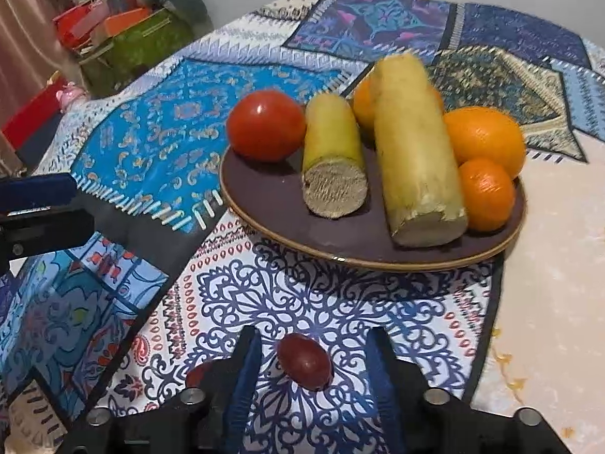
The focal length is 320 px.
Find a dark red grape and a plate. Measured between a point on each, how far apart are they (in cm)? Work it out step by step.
Dark red grape: pixel (305, 362), depth ≈ 13.0 cm
Plate: pixel (372, 248), depth ≈ 14.8 cm
Offset in the image plane ≈ 5.8 cm
Depth offset = 14.8 − 13.0 = 1.8 cm
Distance = √(offset in the image plane² + depth offset²) = √(5.8² + 1.8²) = 6.1 cm
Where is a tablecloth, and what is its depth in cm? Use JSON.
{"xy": [574, 248], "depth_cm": 14.6}
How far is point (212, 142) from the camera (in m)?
0.245
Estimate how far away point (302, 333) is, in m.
0.151
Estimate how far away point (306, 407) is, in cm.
12.9
